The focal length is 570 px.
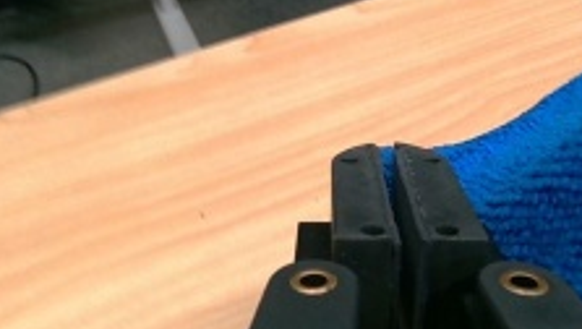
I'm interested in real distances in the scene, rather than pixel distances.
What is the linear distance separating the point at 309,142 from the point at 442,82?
0.264ft

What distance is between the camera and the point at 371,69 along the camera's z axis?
0.991 feet

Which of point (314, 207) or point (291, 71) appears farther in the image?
point (291, 71)

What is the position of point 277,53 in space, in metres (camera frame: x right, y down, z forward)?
(-0.007, -0.062, 0.318)

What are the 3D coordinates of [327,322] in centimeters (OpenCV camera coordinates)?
(0.4, 1.8, 6.3)

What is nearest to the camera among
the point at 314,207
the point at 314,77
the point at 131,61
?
the point at 314,207

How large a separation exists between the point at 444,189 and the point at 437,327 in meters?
0.022

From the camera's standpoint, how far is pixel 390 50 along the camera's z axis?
0.313 meters

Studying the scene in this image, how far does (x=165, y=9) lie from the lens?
1505 millimetres

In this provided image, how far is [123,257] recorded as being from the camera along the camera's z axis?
23.0cm

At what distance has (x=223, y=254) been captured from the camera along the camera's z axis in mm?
226

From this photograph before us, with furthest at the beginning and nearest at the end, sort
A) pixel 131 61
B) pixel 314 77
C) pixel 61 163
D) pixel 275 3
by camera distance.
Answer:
pixel 275 3 → pixel 131 61 → pixel 314 77 → pixel 61 163

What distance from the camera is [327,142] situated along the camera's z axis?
266 mm

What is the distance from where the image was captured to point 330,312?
0.064 meters

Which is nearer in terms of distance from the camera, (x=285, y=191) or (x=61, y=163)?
(x=285, y=191)

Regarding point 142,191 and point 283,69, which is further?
point 283,69

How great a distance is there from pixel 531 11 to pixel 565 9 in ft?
0.068

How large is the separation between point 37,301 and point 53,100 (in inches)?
4.88

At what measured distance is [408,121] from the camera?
0.889 feet

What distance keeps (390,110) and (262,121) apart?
63 mm

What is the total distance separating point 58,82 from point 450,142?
4.365ft

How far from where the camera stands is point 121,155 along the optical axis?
0.271 meters

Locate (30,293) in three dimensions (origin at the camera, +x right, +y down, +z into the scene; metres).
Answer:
(-0.098, 0.049, 0.221)
